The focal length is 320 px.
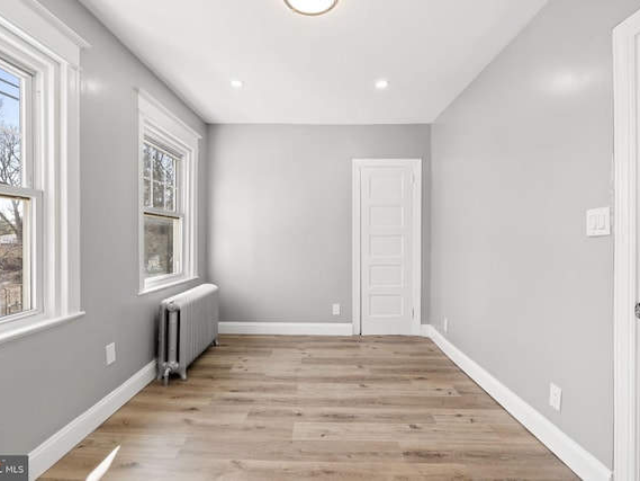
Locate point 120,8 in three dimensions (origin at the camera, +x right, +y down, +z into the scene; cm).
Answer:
(-117, -136, 183)

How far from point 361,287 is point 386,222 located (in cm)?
83

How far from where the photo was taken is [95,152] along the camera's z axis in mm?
1906

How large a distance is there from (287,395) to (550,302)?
5.96ft

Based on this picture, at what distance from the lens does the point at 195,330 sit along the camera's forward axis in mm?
2727

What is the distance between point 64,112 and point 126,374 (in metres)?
1.74

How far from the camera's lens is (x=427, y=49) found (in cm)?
225

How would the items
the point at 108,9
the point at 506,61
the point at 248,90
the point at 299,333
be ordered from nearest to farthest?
1. the point at 108,9
2. the point at 506,61
3. the point at 248,90
4. the point at 299,333

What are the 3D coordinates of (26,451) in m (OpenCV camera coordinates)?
(-1.38, 0.99, 1.44)

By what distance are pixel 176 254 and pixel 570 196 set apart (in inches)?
126

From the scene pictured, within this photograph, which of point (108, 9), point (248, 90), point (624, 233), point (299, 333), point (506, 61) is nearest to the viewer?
point (624, 233)

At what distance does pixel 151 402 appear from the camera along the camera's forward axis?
222cm

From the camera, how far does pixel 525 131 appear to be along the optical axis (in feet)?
6.64

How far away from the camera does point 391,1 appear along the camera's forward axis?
1.79 metres

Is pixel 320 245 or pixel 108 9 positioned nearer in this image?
pixel 108 9

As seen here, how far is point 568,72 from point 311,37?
148cm

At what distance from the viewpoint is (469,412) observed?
2.16m

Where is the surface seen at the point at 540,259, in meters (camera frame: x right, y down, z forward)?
(1.29, 0.11, 1.90)

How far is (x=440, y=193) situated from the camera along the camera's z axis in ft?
11.4

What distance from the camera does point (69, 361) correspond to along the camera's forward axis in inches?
66.8

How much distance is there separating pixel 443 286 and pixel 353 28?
2536 mm

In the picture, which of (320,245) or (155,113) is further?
(320,245)
